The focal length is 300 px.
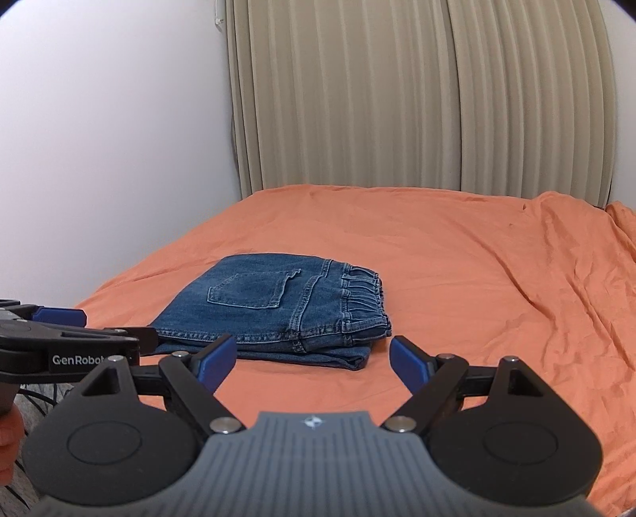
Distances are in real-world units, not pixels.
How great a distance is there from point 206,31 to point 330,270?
168.1 cm

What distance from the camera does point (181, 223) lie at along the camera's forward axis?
1268 millimetres

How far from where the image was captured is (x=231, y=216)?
34.59 inches

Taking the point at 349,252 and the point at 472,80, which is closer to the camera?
the point at 349,252

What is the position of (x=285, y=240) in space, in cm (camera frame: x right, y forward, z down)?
(-9.0, 71.7, -7.3)

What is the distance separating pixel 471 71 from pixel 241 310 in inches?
66.83

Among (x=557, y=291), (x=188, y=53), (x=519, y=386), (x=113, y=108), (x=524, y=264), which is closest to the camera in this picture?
(x=519, y=386)

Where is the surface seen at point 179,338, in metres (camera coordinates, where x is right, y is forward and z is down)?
(-0.193, 0.357, 0.092)

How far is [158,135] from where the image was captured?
104.6 centimetres

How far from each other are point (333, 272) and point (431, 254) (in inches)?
10.63

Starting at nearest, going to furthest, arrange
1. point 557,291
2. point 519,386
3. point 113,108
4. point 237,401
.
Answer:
point 519,386, point 237,401, point 557,291, point 113,108

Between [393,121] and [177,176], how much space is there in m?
1.153

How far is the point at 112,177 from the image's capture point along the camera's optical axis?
0.861 m

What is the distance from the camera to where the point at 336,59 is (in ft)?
4.426

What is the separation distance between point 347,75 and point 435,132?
58.2 cm

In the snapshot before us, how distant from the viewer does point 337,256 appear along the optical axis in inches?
24.78

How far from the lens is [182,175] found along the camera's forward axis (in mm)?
1236

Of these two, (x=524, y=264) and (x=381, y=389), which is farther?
(x=524, y=264)

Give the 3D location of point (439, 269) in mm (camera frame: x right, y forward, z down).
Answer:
(232, 556, -2)

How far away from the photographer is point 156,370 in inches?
3.24

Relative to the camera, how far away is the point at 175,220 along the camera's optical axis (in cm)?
122.5

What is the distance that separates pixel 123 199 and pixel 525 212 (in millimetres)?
1456
